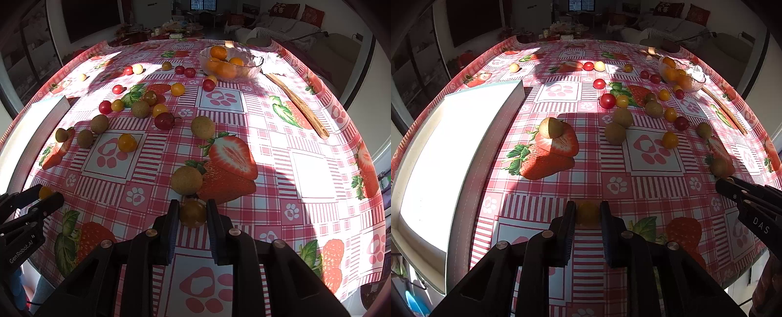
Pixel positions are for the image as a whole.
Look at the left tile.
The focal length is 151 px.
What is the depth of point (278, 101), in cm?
21.5
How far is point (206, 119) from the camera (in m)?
0.154
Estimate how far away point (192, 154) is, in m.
0.158
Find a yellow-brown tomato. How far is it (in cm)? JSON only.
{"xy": [193, 214], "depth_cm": 11.1}
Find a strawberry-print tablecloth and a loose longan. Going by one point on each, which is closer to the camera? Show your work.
Strawberry-print tablecloth: at (276, 171), depth ≈ 14.6 cm
Loose longan: at (187, 180), depth ≈ 12.0 cm
Comparison: 12.0 < 14.6
Answer: loose longan
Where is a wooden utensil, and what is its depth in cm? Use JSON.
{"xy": [302, 105], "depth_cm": 20.2}
